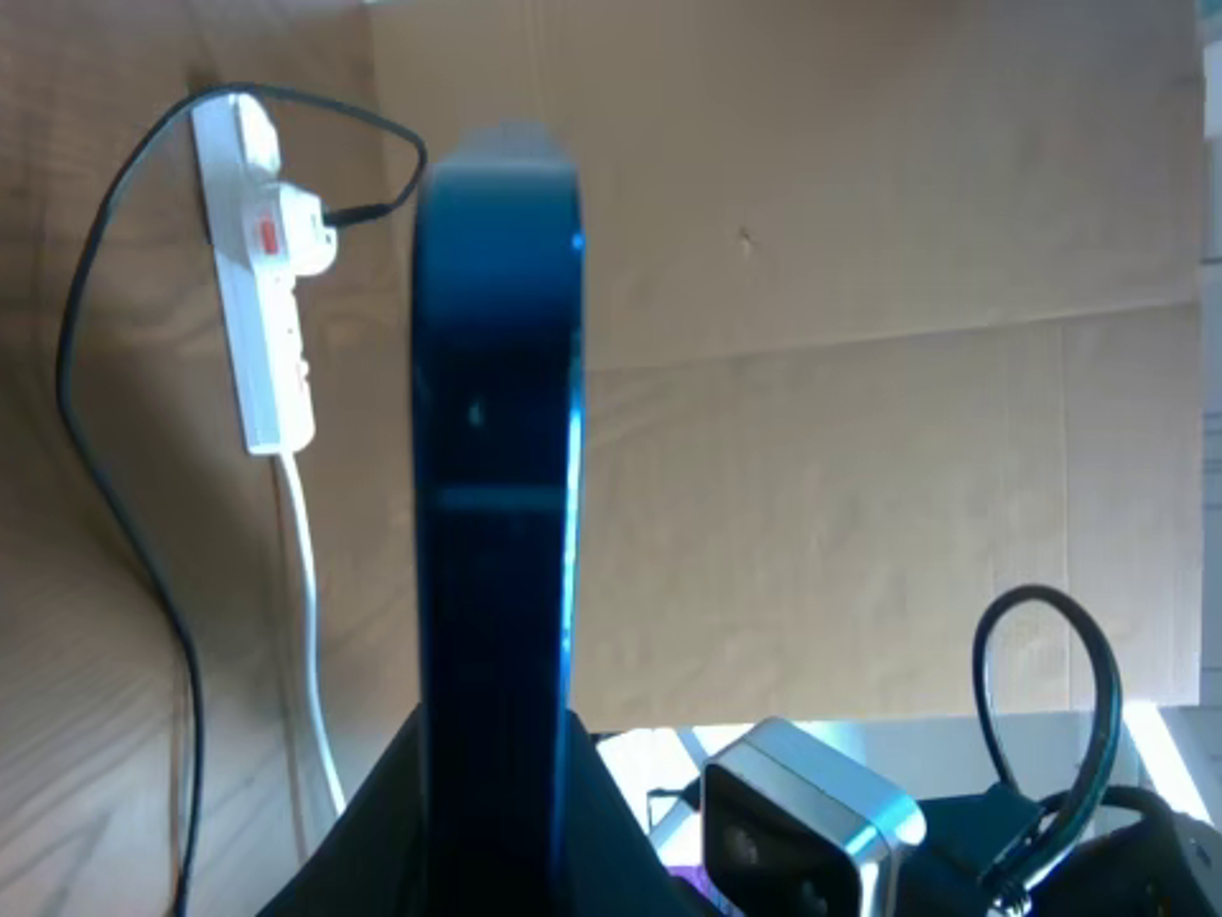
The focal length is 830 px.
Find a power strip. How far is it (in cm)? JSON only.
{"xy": [263, 215], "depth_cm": 44.9}
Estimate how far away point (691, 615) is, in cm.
92.1
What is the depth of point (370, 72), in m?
0.855
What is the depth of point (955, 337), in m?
0.833
